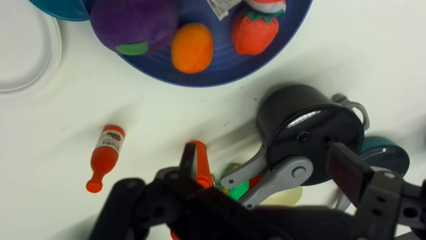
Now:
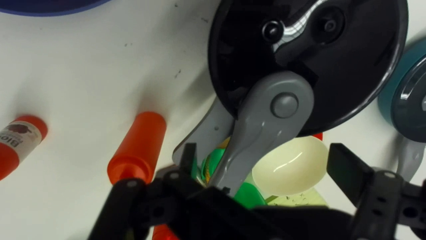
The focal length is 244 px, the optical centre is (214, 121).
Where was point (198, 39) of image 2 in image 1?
[247, 108]
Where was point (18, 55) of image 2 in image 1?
[130, 89]
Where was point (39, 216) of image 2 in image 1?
[82, 193]
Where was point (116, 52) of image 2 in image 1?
[194, 102]
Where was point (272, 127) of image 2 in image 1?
[288, 180]
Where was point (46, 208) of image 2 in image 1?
hidden
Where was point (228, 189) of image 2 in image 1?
[251, 205]
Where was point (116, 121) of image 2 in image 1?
[174, 142]
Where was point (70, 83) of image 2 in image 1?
[155, 113]
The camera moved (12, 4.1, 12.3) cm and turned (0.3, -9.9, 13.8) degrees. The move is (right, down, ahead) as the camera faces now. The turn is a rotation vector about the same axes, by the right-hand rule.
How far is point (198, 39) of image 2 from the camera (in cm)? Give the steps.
Match in image 1: (247, 108)
Lens distortion: small
With the camera's turn undone = (247, 108) rotated by (-0.3, 9.9, -13.8) degrees = (287, 96)
Disparity in x = 287 − 198 = 89 px
Pixels from centre = 287 − 214 = 73 px
Depth = (focal length × move right − pixels from centre × move ahead) / disparity = (244 × 12 − 73 × 12.3) / 89 = (2928 − 897.9) / 89 = 2030.1 / 89 = 22.8 cm
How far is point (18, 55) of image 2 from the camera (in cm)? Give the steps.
Match in image 1: (130, 89)
Lens distortion: small
With the camera's turn undone = (130, 89) rotated by (-0.3, 9.9, -13.8) degrees = (170, 107)
Disparity in x = 170 − 18 = 152 px
Pixels from centre = 170 − 214 = -44 px
Depth = (focal length × move right − pixels from centre × move ahead) / disparity = (244 × 12 − (-44) × 12.3) / 152 = (2928 − (-541.2)) / 152 = 3469.2 / 152 = 22.8 cm
